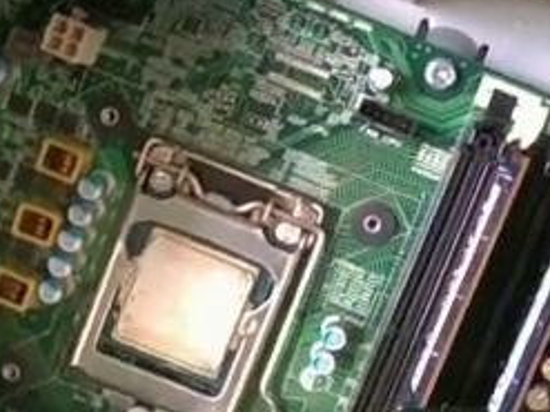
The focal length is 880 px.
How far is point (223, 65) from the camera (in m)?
0.23
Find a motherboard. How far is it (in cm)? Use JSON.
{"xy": [139, 219], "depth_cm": 23.2}
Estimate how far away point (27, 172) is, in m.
0.23
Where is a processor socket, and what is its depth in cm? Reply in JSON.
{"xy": [203, 283], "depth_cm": 23.2}
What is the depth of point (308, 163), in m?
0.23
